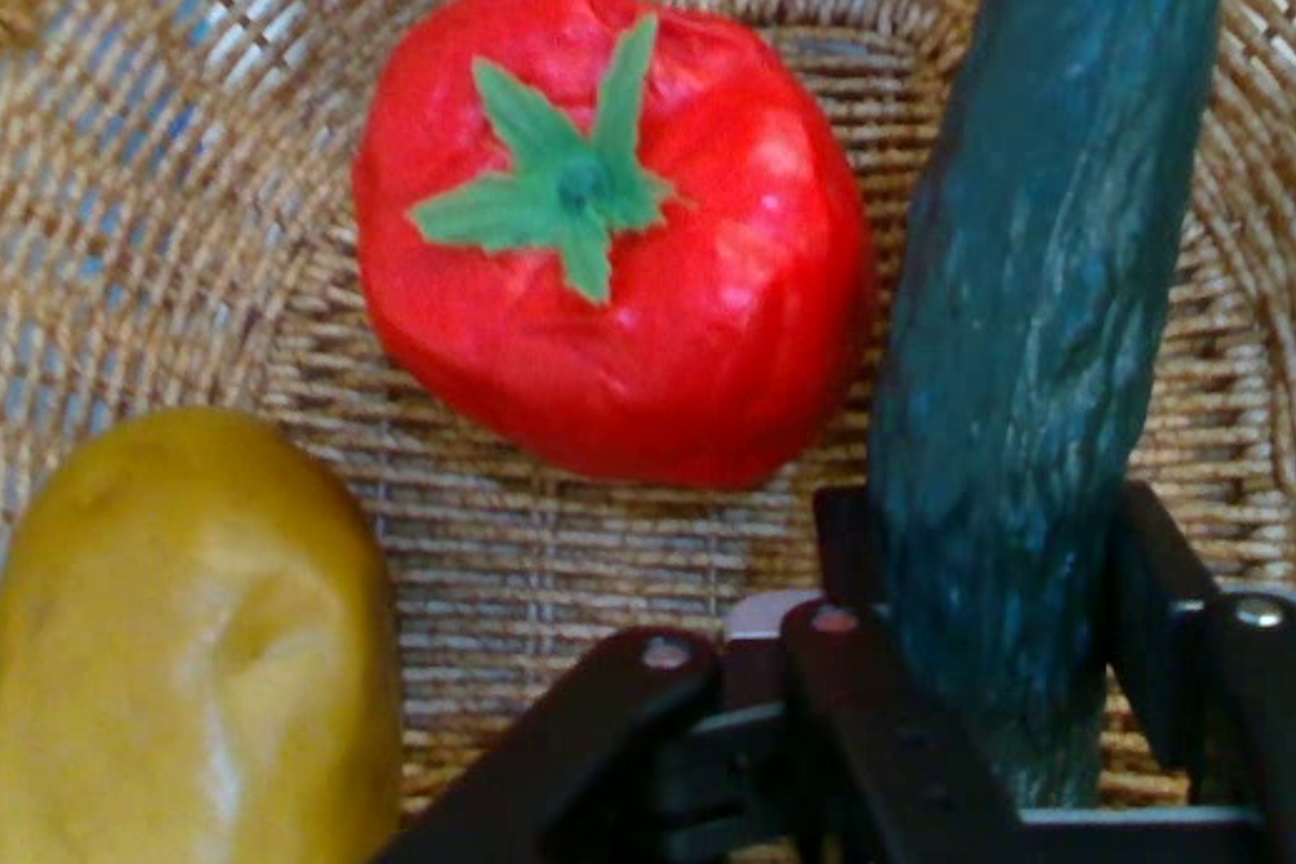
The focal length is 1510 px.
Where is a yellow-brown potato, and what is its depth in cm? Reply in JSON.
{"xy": [188, 742], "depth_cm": 20.2}
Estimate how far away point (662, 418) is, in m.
0.201
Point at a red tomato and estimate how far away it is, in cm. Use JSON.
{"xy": [652, 323], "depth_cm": 19.6}
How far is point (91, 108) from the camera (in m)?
0.248
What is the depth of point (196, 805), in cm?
19.9
